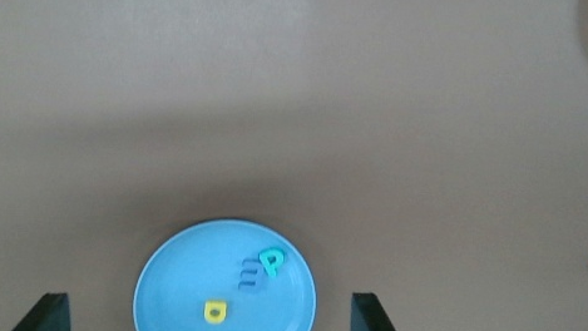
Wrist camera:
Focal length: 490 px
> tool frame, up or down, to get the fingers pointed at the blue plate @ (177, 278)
Down.
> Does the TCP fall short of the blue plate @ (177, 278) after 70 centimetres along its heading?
Nope.
